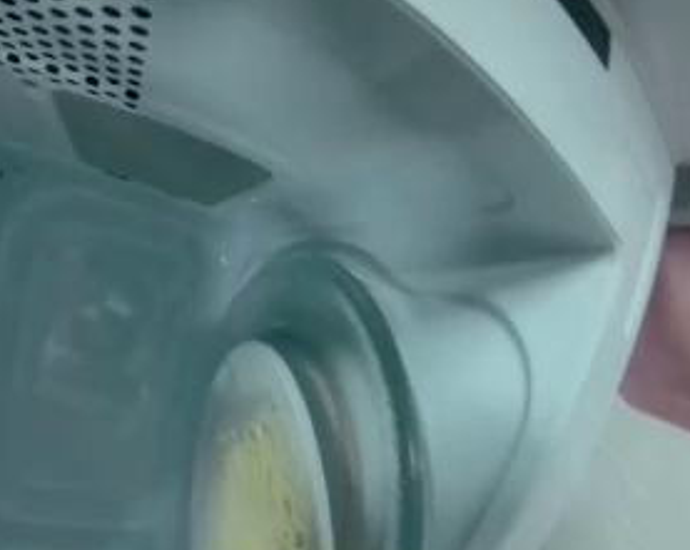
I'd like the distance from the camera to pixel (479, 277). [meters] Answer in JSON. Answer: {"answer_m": 0.102}
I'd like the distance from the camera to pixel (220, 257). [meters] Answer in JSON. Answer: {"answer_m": 0.273}
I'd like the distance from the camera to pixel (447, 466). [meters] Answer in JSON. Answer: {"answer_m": 0.091}
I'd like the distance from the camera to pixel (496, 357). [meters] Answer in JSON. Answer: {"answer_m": 0.092}
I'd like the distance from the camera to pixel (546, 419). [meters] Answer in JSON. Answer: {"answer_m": 0.076}
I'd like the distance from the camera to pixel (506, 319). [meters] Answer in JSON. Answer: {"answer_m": 0.093}
